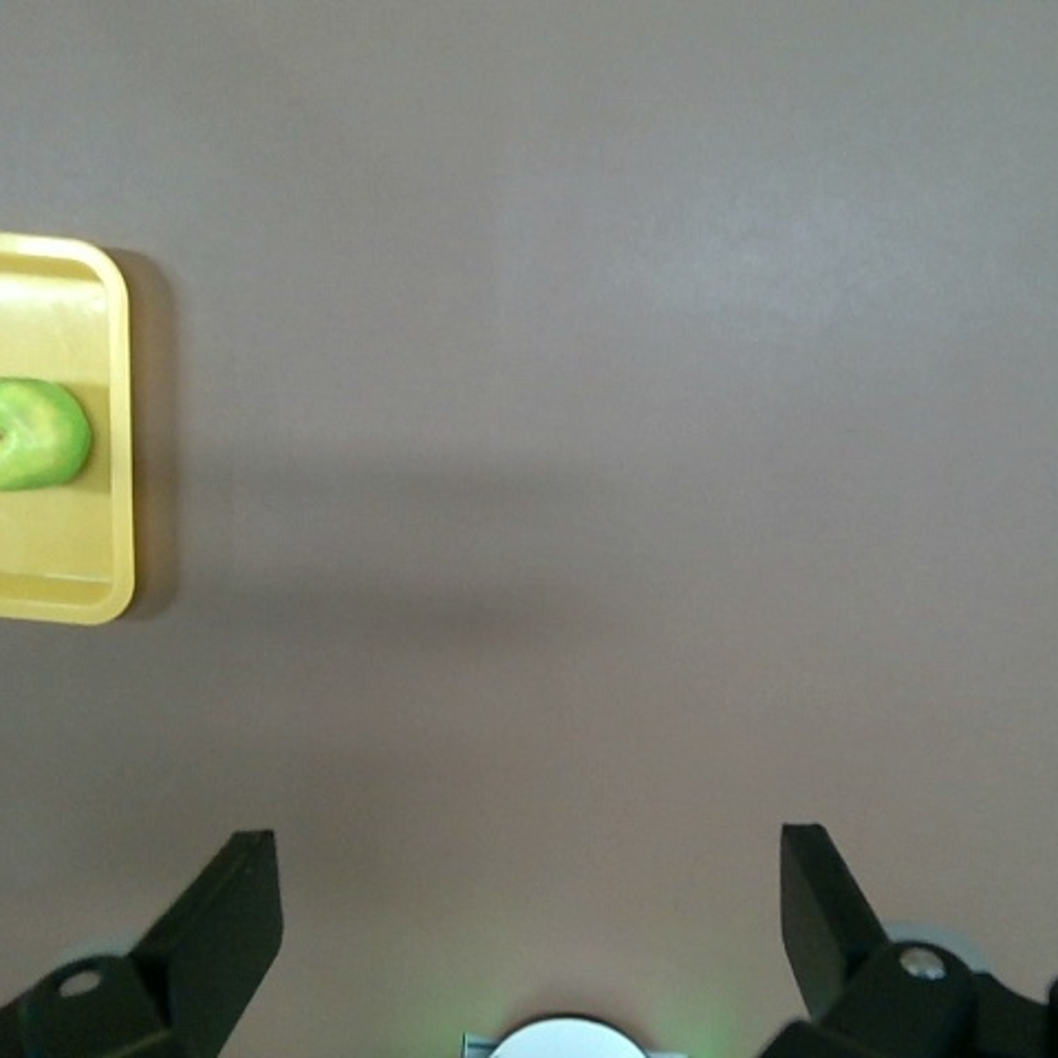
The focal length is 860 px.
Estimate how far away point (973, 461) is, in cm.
58.1
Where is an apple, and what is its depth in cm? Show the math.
Pixel: (16, 435)
Edges: (14, 378), (14, 490)
Apparent size = 490 − 378 = 112 px
Physical size ≈ 7.2 cm
Distance = focal length × physical size / apparent size = 860 × 7.2 / 112 = 55.3 cm
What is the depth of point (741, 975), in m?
0.67
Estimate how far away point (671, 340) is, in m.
0.57
